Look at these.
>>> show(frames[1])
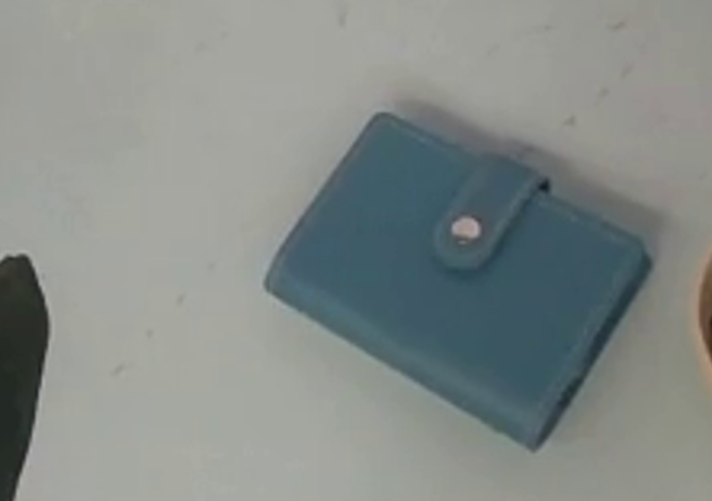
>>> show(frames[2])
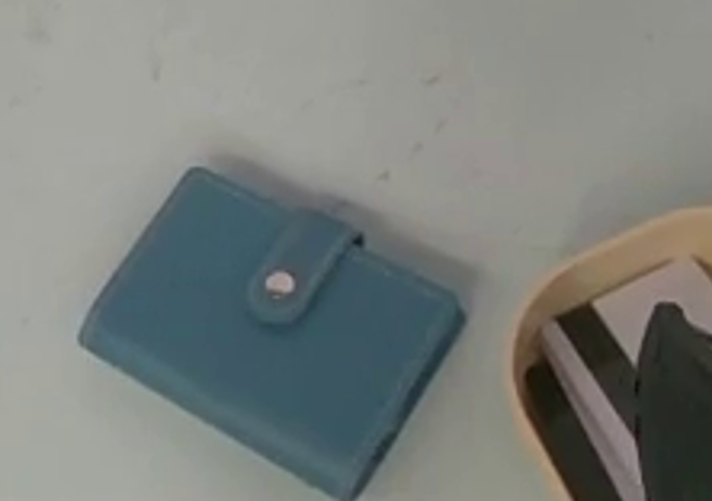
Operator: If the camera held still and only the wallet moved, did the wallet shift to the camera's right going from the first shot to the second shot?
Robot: no
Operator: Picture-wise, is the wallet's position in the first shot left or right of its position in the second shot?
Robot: right
